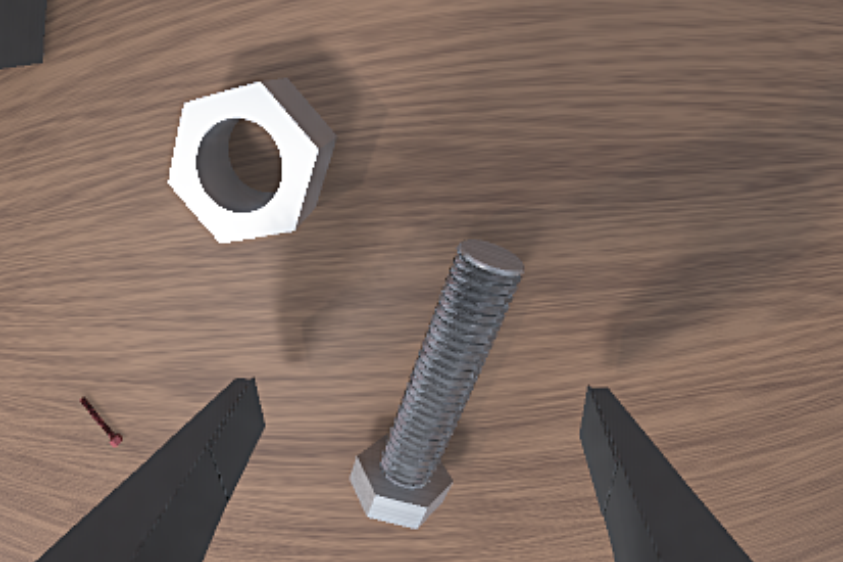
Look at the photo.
Q1. What's the left-right separation from the fingertips to the bolt located at (103, 424)?
a. 12.0 centimeters to the right
b. 12.0 centimeters to the left
A1. b. 12.0 centimeters to the left

Q2. my fingertips and the nut, less than 4 centimeters apart?
a. Yes
b. No
A2. b. No

Q3. What movement along the gripper's own three axes takes its tips to the bolt located at (437, 389)?
A3. 0.5 centimeters to the right, then 0.8 centimeters up, then 0.2 centimeters back

Q4. Operator question: how far should I jog the arm left/right and up/down to center on the point at (501, 58)?
a. 1.9 centimeters to the right, then 8.1 centimeters up
b. 1.9 centimeters to the right, then 8.1 centimeters down
A4. a. 1.9 centimeters to the right, then 8.1 centimeters up

Q5. What's the remaining forward stroke to the bolt located at (103, 424)?
A5. 1.6 centimeters

Q6. How much farther forward along the gripper's pointing direction is the point at (501, 58) than the fingertips?
A6. 1.6 centimeters

